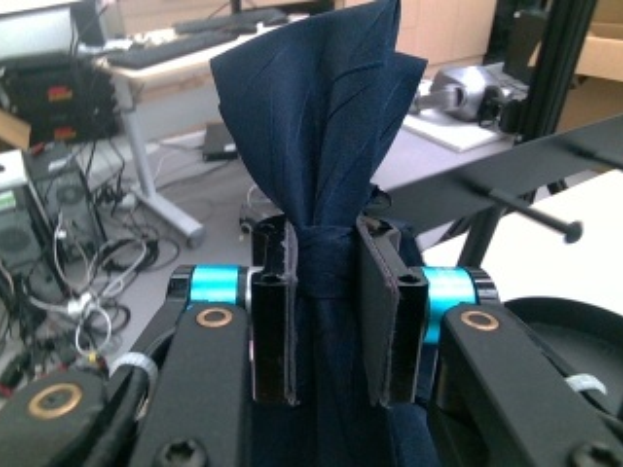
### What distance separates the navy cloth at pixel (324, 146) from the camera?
Its depth is about 9.0 cm.

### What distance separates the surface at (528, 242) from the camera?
Its depth is about 45.2 cm.

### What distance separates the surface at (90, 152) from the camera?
Its depth is about 225.1 cm.

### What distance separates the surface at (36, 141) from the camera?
Its depth is about 227.7 cm.

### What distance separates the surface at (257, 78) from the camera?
Its depth is about 9.0 cm.

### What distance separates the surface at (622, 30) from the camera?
Its depth is about 177.3 cm.

